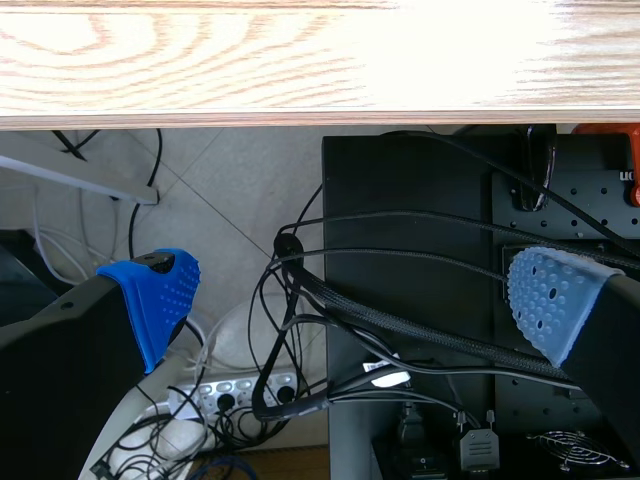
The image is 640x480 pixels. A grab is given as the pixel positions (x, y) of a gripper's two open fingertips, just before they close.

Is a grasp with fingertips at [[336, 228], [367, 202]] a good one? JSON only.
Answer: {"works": false, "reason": "slips"}

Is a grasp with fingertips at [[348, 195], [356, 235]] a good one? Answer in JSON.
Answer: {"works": true}

